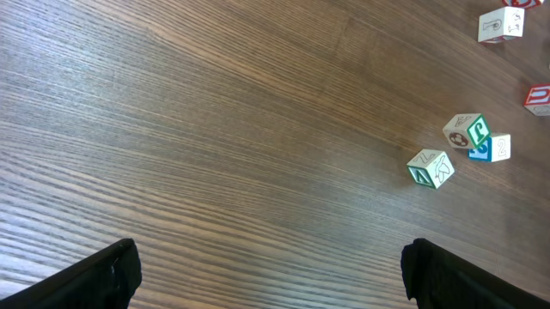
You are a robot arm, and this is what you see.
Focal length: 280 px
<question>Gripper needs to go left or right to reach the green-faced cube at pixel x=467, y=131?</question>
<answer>Right</answer>
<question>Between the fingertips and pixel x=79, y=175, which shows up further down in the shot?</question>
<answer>The fingertips</answer>
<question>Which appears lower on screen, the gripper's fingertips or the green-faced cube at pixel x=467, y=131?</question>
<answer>The gripper's fingertips</answer>
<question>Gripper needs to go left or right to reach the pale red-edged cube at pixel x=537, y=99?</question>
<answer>Right</answer>
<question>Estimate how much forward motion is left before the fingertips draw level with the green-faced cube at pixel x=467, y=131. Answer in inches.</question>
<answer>8.4 in</answer>
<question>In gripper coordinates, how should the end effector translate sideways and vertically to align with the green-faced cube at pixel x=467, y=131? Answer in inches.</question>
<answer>Right by 8.3 in, then down by 1.5 in</answer>
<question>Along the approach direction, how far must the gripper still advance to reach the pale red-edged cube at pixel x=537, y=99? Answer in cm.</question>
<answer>28.2 cm</answer>
